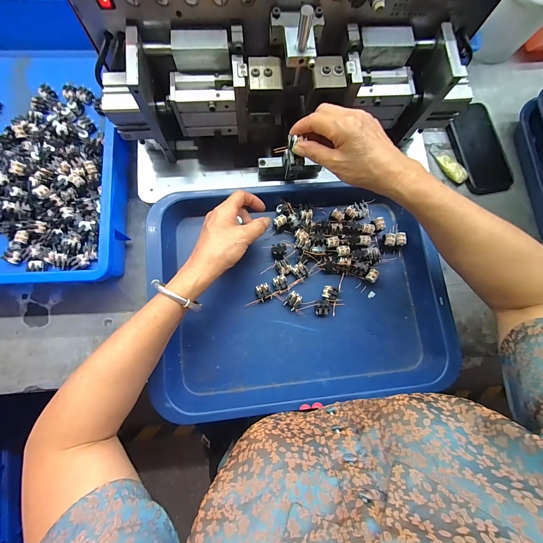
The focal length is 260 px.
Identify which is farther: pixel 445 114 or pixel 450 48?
pixel 445 114

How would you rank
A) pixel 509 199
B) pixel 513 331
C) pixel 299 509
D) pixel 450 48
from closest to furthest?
1. pixel 299 509
2. pixel 513 331
3. pixel 450 48
4. pixel 509 199

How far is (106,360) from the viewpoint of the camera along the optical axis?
248 mm

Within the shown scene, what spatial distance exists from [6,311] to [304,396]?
0.443m

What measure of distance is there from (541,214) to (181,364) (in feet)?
2.009

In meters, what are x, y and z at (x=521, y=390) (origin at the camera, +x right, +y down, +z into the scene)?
(0.215, 0.103, 0.226)

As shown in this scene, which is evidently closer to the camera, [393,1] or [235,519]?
[235,519]

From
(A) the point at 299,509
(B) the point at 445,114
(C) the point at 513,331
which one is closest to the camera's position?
(A) the point at 299,509

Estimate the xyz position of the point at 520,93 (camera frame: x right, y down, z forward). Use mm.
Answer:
(470, -335, 495)

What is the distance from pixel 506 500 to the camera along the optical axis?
0.534 ft

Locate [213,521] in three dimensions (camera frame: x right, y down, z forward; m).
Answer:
(-0.040, 0.173, 0.182)

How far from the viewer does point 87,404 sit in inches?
9.09

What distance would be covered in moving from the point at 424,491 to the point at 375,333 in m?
0.208

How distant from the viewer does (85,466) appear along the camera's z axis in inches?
8.41

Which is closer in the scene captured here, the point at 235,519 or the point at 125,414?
the point at 235,519

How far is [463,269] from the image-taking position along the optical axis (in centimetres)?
29.2

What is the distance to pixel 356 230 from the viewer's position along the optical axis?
0.377 metres

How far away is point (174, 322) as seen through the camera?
0.279 metres

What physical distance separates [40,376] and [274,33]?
532 millimetres

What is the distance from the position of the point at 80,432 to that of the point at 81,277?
0.178m

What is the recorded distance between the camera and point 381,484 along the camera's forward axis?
0.647ft

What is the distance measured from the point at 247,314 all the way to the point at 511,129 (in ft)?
1.911

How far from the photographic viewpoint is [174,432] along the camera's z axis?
1.084 m
